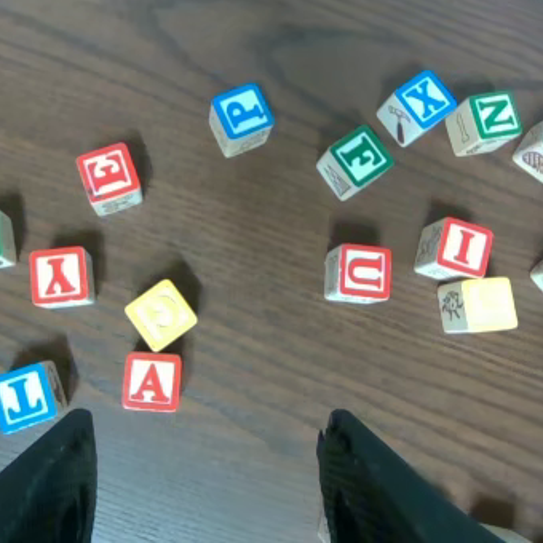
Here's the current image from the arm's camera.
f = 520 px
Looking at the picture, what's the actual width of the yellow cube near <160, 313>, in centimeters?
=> 3.0
